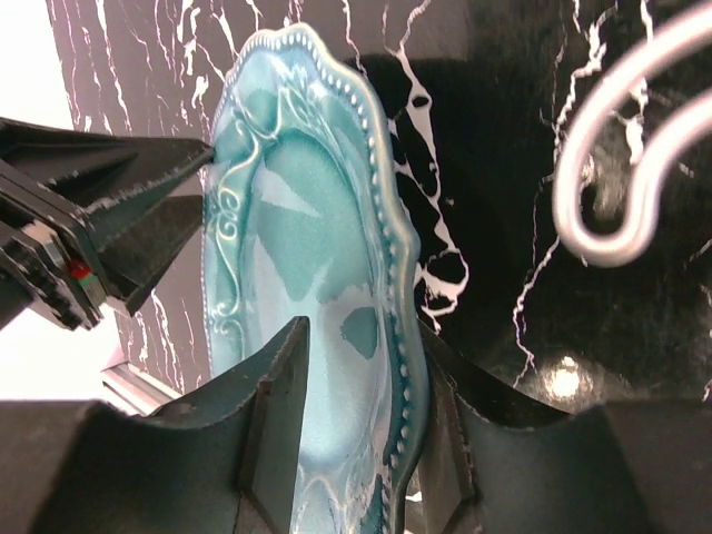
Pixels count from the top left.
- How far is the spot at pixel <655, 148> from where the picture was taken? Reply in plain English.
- The estimated depth of the spot at pixel <655, 148> from the camera is 11.4 centimeters.
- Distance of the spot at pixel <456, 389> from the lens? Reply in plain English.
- From where the picture was taken, the spot at pixel <456, 389> is about 8.5 centimeters away.
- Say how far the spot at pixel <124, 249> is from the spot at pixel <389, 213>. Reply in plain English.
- Measured point to point, the spot at pixel <124, 249> and the spot at pixel <389, 213> are 17.8 centimeters apart.
